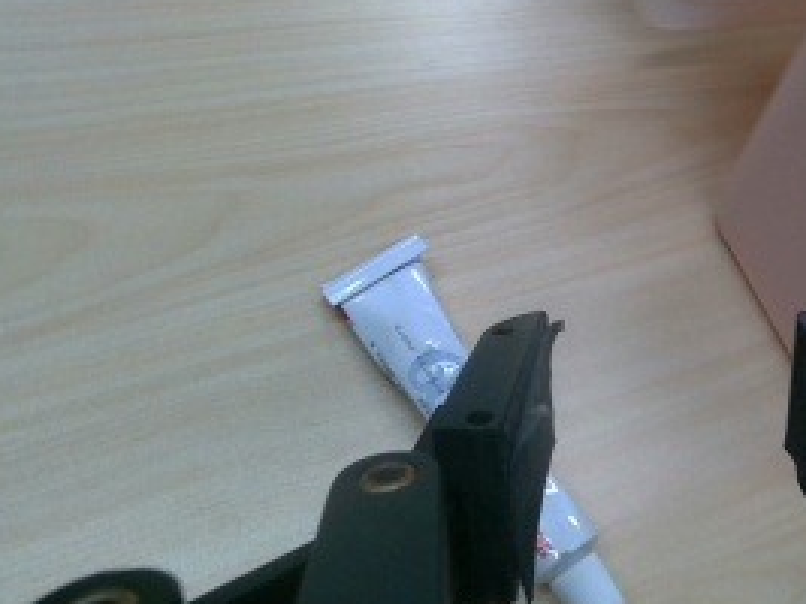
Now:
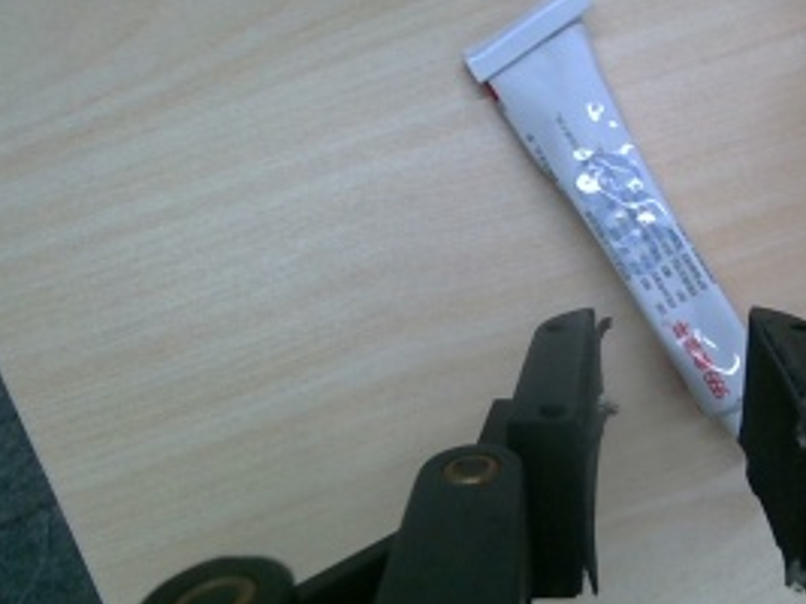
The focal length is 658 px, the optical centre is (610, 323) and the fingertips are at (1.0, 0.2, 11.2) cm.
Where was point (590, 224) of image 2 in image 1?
[422, 410]
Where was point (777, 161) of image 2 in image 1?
[592, 363]
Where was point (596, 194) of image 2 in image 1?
[427, 384]
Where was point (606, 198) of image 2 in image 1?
[436, 386]
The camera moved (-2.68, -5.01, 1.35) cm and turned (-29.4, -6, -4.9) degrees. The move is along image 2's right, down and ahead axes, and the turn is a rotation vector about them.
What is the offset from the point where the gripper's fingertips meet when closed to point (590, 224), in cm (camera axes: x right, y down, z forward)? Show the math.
Same point in image 1: (422, 410)
Lens distortion: small
Corrected for the turn = (422, 410) rotated by (29.4, 6, 4.9) degrees = (493, 46)
Disparity in y = 46 - 224 = -178 px
Pixels from centre = 46 - 323 = -277 px
Depth = (focal length * move down - pixels from centre * move ahead) / disparity = (658 * (-5.01) - (-277) * 1.35) / (-178) = (-3296.58 - (-373.95)) / (-178) = -2922.63 / (-178) = 16.4 cm
Right of the camera = (x - centre x) * depth / focal length = (590 - 610) * 16.4 / 658 = -0.5 cm
Down from the camera = (y - centre y) * depth / focal length = (224 - 323) * 16.4 / 658 = -2.5 cm
From the fingertips = (right, down, depth) - fingertips = (-0.5, -2.5, 16.4) - (1.0, 0.2, 11.2) = (-1.5, -2.7, 5.2) cm
If I closed now, would that point be between the fingertips? no
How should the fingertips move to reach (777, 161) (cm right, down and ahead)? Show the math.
Same point in image 1: (592, 363)
Lens distortion: small
Corrected for the turn = (592, 363) rotated by (29.4, 6, 4.9) degrees = (677, 4)
Disparity in y = 4 - 161 = -157 px
Pixels from centre = 4 - 323 = -319 px
Depth = (focal length * move down - pixels from centre * move ahead) / disparity = (658 * (-5.01) - (-319) * 1.35) / (-157) = (-3296.58 - (-430.65)) / (-157) = -2865.93 / (-157) = 18.3 cm
Right of the camera = (x - centre x) * depth / focal length = (777 - 610) * 18.3 / 658 = 4.6 cm
Down from the camera = (y - centre y) * depth / focal length = (161 - 323) * 18.3 / 658 = -4.5 cm
From the fingertips = (right, down, depth) - fingertips = (4.6, -4.5, 18.3) - (1.0, 0.2, 11.2) = (3.6, -4.7, 7.1) cm
If I closed now, would that point be between the fingertips? no
